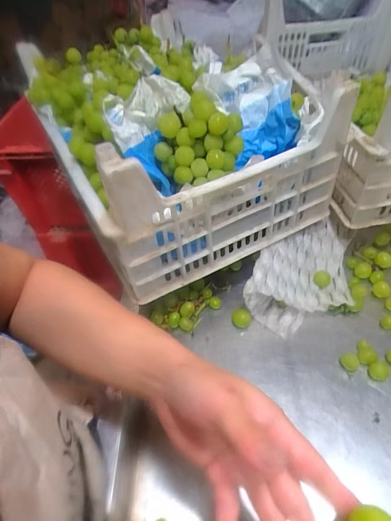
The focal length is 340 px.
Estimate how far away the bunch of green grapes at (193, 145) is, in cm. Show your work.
Edges: (197, 90), (197, 186)
Real span ≈ 14.0 cm
Span in pixels = 186 − 90 = 96 px
Depth = focal length × real span ÷ span in pixels = 340 × 14.0 ÷ 96 = 49.6 cm
